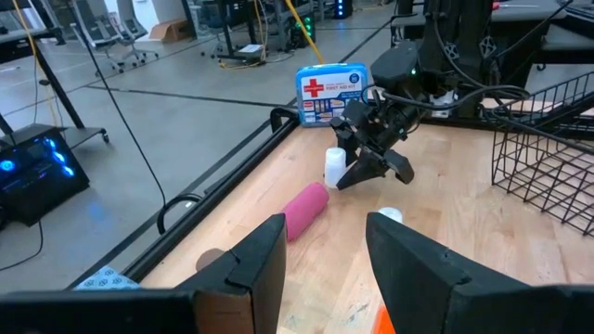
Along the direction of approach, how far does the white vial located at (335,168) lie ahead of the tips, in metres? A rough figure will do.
About 0.36 metres, forward only.
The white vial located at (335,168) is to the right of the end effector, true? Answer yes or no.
yes
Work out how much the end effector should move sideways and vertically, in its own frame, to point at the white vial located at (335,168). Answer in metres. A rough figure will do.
Go 0.05 metres to the right and 0.11 metres down.
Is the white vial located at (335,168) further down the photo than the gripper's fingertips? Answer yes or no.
No.
